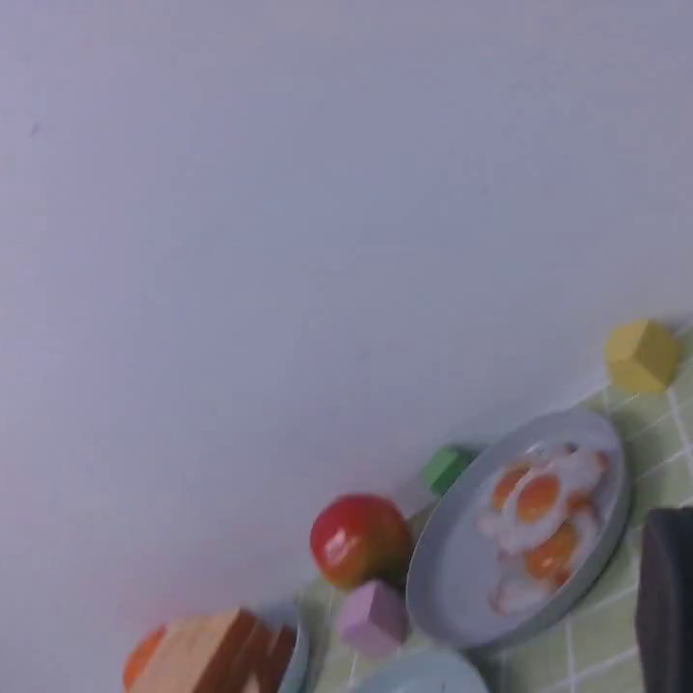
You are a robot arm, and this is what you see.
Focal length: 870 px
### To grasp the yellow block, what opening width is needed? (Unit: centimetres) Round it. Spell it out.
Five centimetres.

